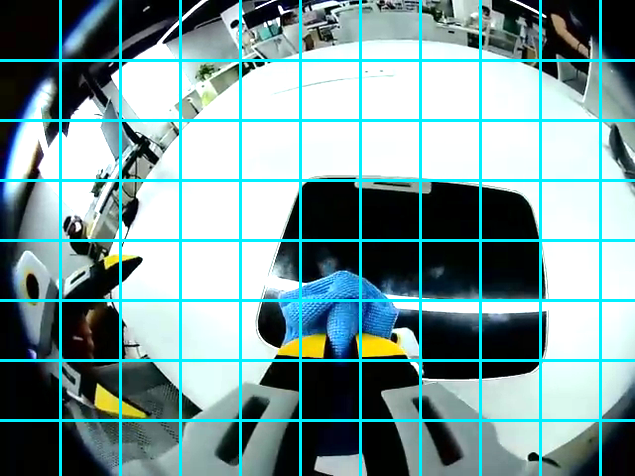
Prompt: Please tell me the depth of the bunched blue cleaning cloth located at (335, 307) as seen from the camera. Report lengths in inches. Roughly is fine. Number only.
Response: 4

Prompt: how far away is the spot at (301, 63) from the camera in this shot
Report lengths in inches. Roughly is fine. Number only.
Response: 22

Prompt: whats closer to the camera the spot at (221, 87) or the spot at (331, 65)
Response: spot at (331, 65)

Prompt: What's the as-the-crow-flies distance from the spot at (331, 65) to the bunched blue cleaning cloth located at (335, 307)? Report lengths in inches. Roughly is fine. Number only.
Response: 25

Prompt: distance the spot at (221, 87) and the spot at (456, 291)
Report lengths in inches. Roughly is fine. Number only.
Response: 162

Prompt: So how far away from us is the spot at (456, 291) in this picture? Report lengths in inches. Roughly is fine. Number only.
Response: 5

